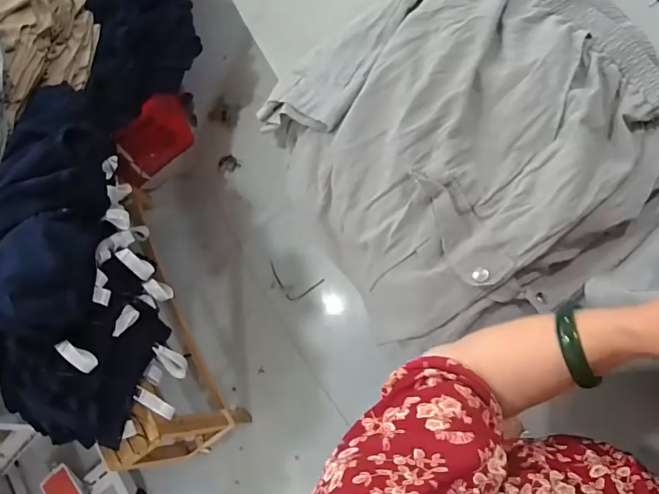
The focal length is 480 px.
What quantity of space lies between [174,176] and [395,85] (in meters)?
1.282

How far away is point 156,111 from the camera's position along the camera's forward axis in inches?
67.56

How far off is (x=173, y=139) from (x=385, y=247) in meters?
1.363

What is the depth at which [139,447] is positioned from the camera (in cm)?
101.8

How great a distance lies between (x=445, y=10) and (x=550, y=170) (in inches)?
10.06

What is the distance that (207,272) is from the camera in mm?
1529

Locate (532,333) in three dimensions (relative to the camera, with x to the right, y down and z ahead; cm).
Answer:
(14.7, 6.6, 33.0)

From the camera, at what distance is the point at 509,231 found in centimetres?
46.7

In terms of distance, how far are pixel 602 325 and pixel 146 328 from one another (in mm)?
981

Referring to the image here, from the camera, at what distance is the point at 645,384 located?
0.435 metres

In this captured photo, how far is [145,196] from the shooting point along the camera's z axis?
1.655 meters

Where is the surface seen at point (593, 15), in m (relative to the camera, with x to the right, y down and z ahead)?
(0.314, -0.294, 0.485)

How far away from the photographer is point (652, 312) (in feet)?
0.810

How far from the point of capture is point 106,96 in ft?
3.953

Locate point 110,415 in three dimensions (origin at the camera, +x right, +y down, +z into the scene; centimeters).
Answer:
(-51.0, 36.1, 94.0)

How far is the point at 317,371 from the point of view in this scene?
1398 mm
